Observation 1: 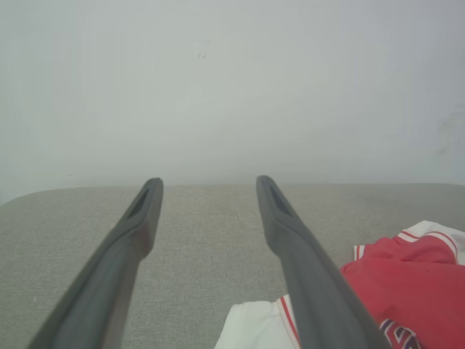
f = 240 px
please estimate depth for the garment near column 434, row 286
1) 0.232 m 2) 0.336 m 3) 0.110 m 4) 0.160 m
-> 1)
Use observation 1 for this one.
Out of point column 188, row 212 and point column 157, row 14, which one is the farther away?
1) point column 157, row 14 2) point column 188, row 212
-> 1)
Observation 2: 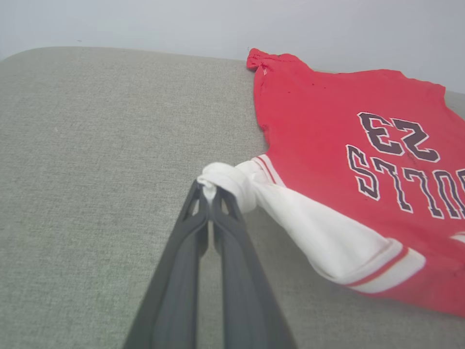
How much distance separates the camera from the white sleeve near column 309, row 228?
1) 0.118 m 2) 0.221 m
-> 1)
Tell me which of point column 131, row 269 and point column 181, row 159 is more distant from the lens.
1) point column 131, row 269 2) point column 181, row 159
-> 2)
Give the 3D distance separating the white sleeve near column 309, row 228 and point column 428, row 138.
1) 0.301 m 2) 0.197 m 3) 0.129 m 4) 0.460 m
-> 1)
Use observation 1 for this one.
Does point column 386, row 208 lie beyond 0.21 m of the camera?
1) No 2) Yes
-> 2)
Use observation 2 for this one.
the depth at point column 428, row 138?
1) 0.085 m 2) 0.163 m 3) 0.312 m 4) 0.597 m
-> 3)
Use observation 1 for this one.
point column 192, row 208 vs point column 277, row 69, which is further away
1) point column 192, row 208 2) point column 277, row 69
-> 2)
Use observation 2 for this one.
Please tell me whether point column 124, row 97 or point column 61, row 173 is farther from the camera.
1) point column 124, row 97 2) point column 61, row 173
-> 1)
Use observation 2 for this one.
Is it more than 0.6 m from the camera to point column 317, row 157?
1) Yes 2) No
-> 2)
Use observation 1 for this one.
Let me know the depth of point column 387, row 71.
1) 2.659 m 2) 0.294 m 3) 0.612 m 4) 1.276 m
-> 3)
